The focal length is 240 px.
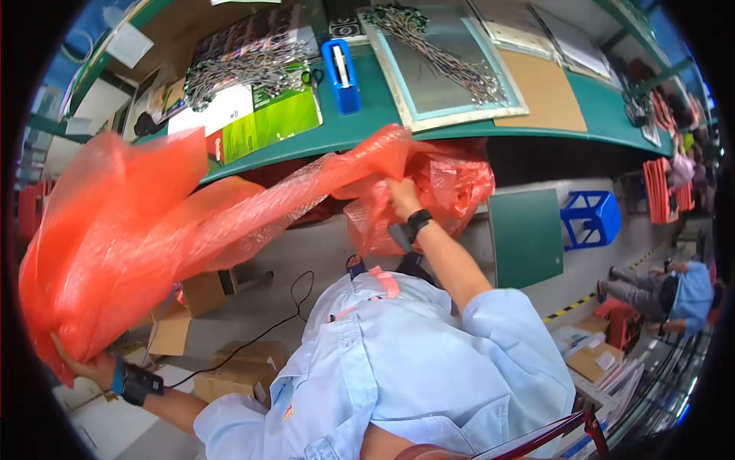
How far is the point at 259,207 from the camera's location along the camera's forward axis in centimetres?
30.6

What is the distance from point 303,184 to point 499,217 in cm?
76.9

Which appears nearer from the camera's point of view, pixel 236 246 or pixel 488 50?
pixel 236 246

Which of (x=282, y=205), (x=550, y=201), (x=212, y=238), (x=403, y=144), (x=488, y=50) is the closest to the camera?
(x=212, y=238)

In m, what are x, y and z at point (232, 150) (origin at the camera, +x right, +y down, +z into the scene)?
(-0.416, -0.222, 0.569)

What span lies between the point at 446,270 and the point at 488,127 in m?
0.445

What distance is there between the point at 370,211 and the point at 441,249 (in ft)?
0.778

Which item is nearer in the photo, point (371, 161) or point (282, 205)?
point (282, 205)

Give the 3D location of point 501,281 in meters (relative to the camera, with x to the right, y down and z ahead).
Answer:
(0.535, 0.230, 0.869)

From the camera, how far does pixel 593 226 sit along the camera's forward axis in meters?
1.210

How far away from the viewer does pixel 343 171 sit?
1.423ft

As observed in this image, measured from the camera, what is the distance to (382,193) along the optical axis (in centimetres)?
55.8

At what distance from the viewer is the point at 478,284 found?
362 mm

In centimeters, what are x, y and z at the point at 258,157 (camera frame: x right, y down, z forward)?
(-32.0, -19.1, 57.4)

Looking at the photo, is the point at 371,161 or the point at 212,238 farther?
the point at 371,161

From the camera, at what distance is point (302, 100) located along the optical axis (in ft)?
1.868

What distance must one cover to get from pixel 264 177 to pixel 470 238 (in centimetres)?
119.6

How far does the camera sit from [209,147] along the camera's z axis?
1.846 ft

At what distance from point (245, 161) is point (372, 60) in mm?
476

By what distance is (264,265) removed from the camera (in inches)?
47.84

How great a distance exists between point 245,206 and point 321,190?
0.152 meters

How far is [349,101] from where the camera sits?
52.4 centimetres

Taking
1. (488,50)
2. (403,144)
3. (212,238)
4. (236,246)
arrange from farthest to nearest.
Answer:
(488,50)
(403,144)
(236,246)
(212,238)
